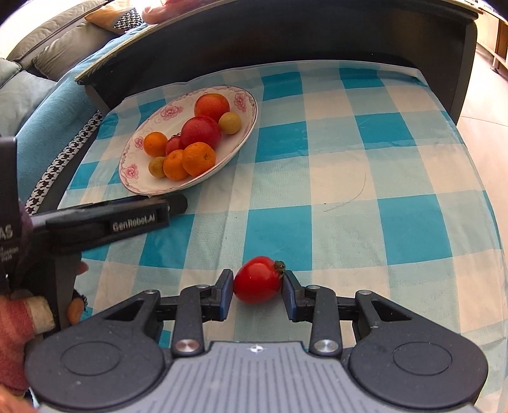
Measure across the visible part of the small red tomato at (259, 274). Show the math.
Real span ≈ 3.1 cm
Edges: (251, 303), (265, 256)
Apparent span = √((265 - 251)² + (303 - 256)²) = 49 px
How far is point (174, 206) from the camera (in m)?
0.215
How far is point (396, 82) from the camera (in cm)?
23.7
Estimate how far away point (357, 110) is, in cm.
23.5
